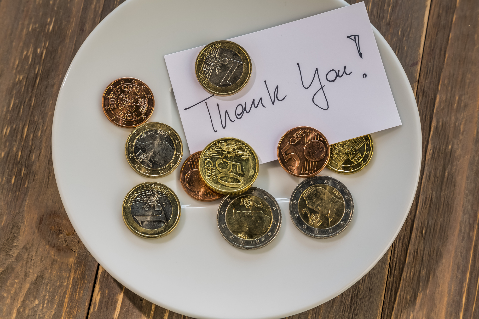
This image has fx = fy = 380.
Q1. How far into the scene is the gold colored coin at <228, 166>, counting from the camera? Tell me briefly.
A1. Maybe 0.150 m.

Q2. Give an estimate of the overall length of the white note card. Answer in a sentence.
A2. It's about 0.085 m long.

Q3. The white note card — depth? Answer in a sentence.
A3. That's 0.158 m.

